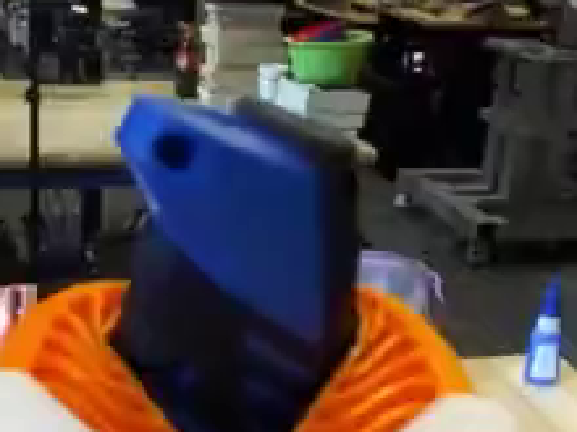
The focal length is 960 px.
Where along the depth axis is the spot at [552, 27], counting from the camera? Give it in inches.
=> 160.9in
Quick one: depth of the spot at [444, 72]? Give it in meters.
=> 4.604m
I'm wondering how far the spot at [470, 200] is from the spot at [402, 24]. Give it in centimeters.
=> 96.9cm
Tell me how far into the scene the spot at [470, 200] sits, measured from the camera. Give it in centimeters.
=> 406.7cm
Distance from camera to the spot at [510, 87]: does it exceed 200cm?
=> Yes
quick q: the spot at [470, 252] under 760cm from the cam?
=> Yes
